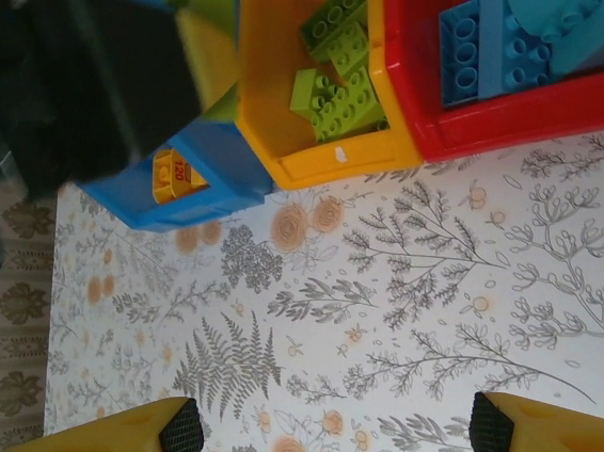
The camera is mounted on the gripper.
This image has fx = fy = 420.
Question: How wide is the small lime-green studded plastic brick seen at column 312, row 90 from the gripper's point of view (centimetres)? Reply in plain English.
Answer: The breadth of the small lime-green studded plastic brick seen at column 312, row 90 is about 2.9cm.

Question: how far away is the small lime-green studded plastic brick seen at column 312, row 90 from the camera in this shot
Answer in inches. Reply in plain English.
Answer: The range from the camera to the small lime-green studded plastic brick seen at column 312, row 90 is 12.3in.

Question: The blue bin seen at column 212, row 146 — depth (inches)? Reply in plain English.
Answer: The range from the camera to the blue bin seen at column 212, row 146 is 12.2in.

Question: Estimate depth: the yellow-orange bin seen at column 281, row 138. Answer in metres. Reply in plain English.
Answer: The yellow-orange bin seen at column 281, row 138 appears at a camera distance of 0.317m.

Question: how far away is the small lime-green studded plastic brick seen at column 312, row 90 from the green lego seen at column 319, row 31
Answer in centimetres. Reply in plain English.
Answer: Measured point to point, the green lego seen at column 319, row 31 and the small lime-green studded plastic brick seen at column 312, row 90 are 5.8cm apart.

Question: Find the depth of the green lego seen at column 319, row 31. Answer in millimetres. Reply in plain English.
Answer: Along the camera's viewing axis, the green lego seen at column 319, row 31 is 331mm out.

